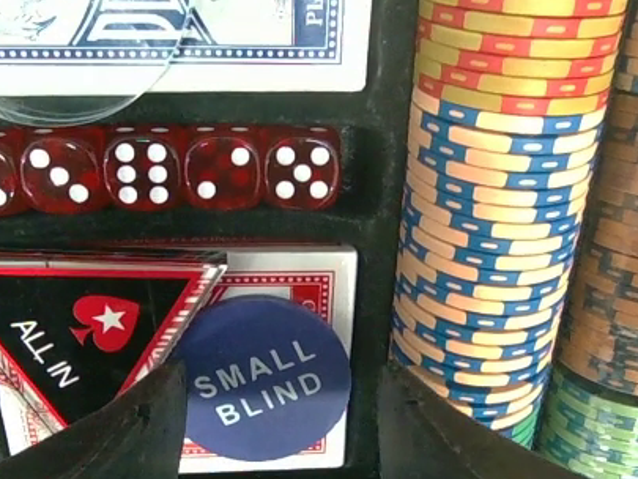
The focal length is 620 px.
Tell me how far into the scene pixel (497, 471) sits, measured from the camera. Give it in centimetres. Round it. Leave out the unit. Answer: 8
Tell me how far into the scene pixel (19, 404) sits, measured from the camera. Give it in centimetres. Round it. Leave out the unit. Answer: 15
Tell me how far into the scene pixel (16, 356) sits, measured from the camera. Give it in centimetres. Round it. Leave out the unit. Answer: 14
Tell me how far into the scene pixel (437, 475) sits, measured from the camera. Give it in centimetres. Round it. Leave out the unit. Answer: 9
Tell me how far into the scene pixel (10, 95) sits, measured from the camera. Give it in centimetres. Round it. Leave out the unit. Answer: 12
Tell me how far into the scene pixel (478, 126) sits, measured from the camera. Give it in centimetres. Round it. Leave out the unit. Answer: 12
